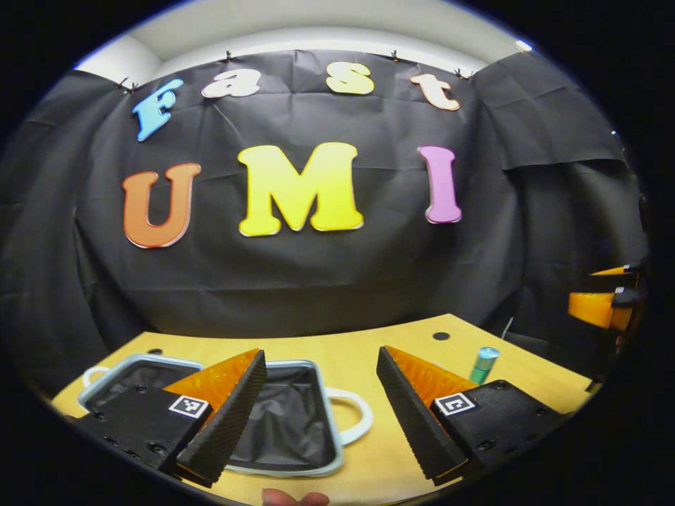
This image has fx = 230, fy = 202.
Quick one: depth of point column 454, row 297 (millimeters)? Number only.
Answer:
616
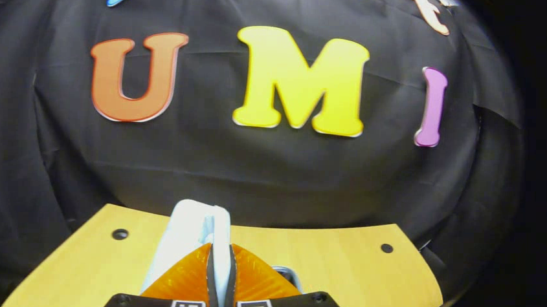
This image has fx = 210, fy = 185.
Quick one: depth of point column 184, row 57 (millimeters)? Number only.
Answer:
409
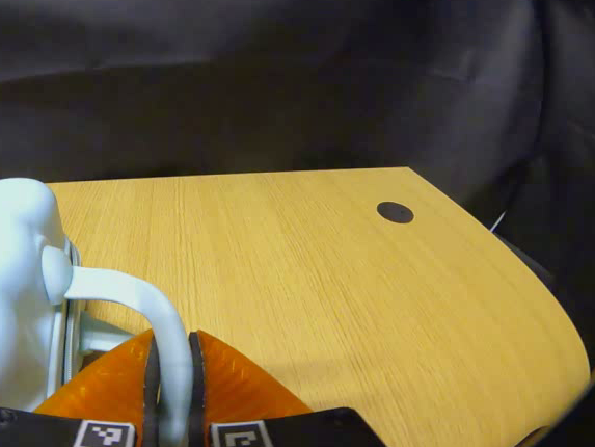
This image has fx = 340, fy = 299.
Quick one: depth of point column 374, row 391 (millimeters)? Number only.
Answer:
211
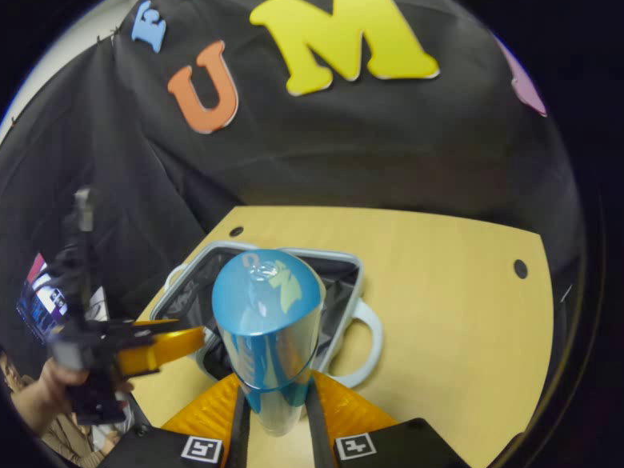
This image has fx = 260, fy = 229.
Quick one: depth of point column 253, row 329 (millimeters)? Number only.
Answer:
59
